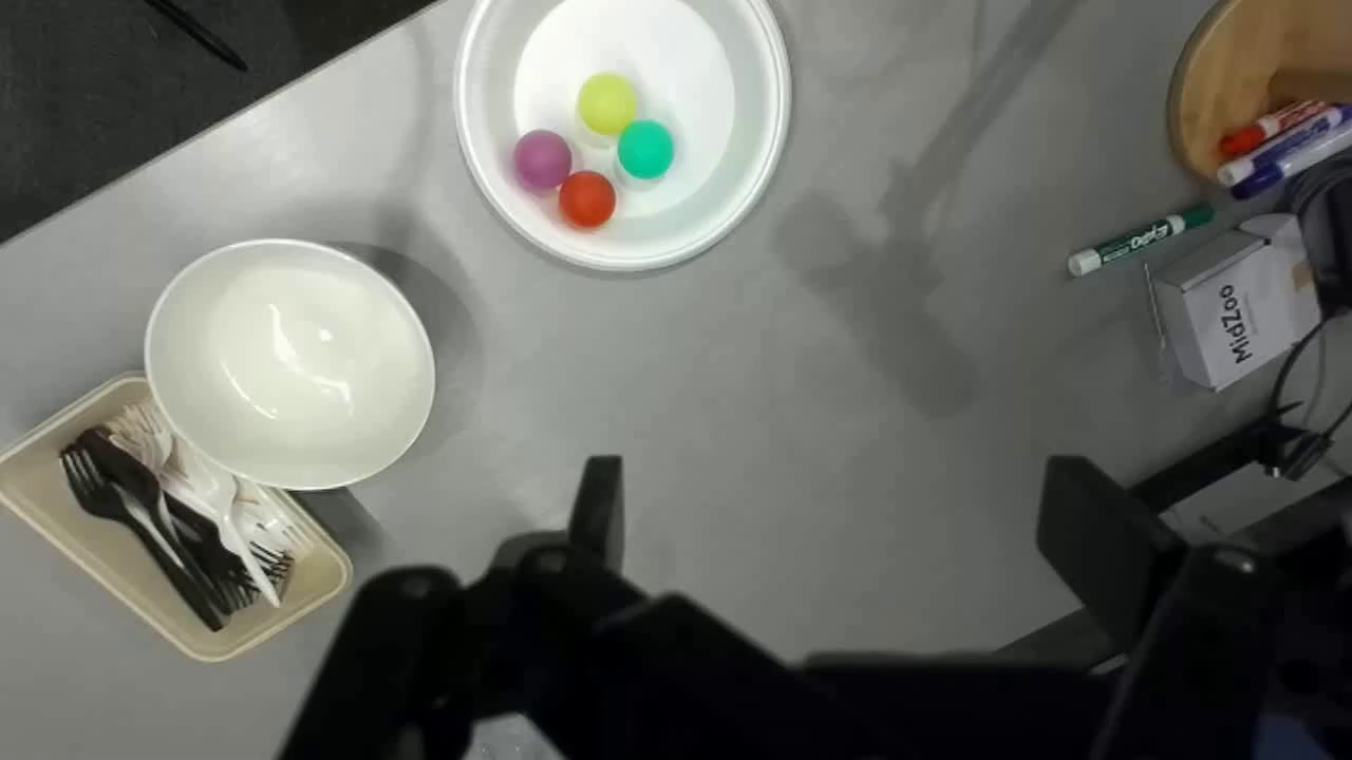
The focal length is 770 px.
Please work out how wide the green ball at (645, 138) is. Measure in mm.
37
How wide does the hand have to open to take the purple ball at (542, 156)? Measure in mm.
38
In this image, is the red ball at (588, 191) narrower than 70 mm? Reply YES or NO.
YES
